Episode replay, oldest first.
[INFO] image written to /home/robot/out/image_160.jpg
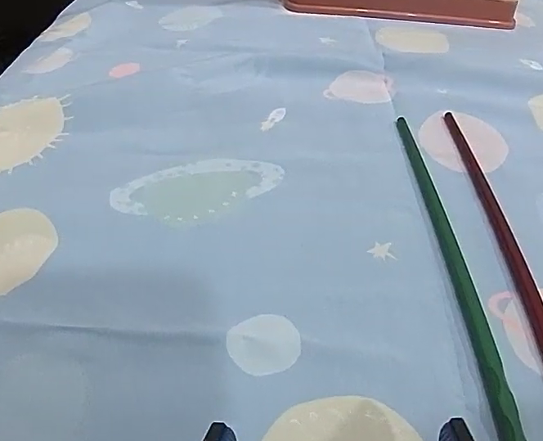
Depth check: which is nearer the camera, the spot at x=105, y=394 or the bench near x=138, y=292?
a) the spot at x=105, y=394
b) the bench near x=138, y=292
a
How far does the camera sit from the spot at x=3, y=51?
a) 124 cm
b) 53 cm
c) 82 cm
b
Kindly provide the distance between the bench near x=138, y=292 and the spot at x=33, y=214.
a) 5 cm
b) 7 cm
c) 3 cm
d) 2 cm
b
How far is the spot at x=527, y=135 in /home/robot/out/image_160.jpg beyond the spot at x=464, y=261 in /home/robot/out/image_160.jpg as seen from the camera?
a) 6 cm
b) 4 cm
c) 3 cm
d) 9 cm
a
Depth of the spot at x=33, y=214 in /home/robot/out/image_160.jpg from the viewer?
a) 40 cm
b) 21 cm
b
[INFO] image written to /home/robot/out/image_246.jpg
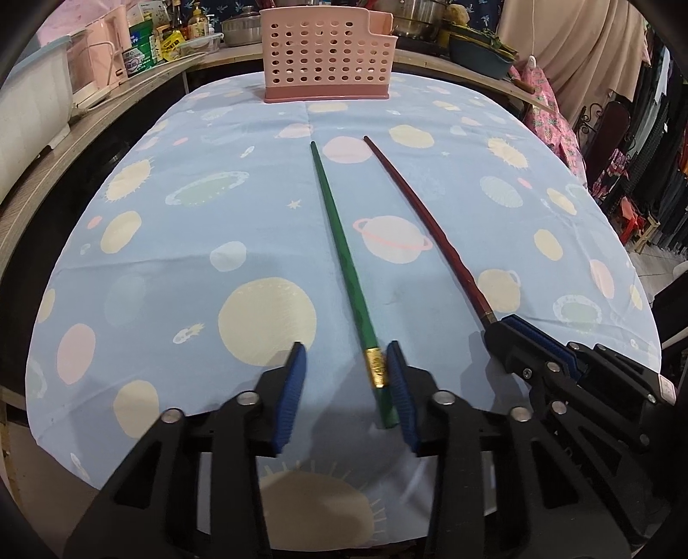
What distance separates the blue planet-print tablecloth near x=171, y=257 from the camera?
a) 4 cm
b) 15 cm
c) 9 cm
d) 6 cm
b
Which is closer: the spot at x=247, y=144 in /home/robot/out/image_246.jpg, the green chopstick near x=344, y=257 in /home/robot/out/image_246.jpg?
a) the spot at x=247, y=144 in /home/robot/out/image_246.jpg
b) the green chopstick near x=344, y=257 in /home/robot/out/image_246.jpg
b
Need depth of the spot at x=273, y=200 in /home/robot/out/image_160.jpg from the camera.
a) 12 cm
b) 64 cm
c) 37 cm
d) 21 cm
d
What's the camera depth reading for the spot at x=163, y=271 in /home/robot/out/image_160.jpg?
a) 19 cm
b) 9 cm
a
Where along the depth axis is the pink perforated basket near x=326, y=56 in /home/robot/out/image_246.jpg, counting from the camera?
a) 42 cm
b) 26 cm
b
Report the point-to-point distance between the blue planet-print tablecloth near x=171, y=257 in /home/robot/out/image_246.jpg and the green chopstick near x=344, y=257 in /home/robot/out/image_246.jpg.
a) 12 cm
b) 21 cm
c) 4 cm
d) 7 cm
a
